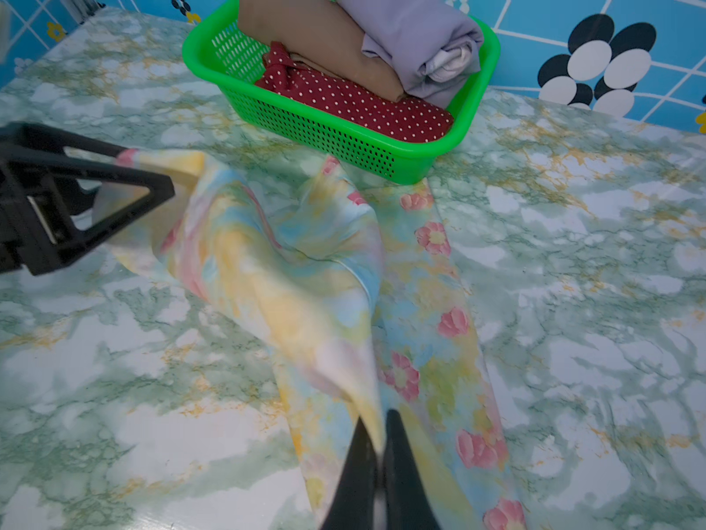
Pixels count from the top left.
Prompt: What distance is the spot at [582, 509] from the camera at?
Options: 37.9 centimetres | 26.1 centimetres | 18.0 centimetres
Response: 26.1 centimetres

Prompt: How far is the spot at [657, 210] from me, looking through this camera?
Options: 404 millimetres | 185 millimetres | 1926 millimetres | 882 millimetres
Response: 404 millimetres

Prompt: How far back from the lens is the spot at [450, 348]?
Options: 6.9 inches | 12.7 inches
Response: 12.7 inches

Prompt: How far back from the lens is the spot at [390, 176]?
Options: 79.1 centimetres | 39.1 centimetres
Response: 39.1 centimetres

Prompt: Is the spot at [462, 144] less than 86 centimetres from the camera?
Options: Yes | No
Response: Yes

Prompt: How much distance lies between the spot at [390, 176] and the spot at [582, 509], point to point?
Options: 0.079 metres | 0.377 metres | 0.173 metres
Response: 0.377 metres

